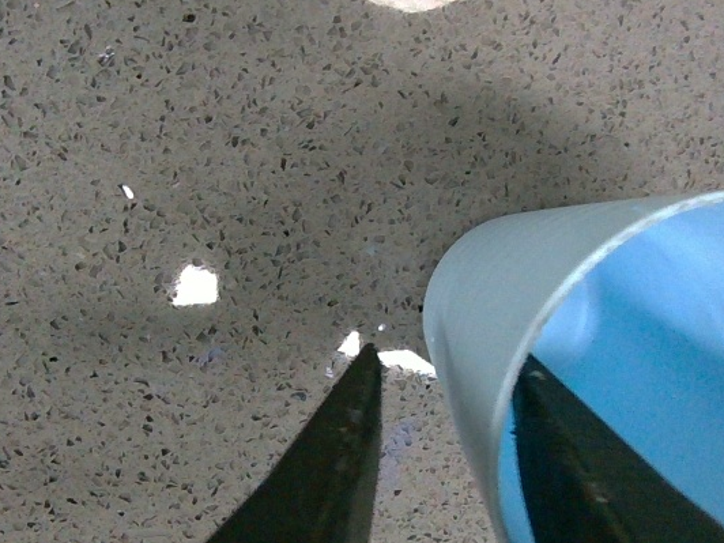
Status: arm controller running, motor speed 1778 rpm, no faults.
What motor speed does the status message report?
1778 rpm
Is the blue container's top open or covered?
Its top is open.
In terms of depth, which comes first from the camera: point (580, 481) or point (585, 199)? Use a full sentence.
Weighing point (580, 481) against point (585, 199) for camera distance, the nearer is point (580, 481).
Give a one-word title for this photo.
Cup
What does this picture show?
A dark gripper has one finger inside and one outside the rim of a light blue cup-like container, over a speckled grey surface.
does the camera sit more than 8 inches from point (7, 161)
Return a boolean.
False
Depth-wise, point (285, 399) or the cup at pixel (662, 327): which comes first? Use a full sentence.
Comparing how far point (285, 399) and the cup at pixel (662, 327) are from the camera, the nearer is the cup at pixel (662, 327).
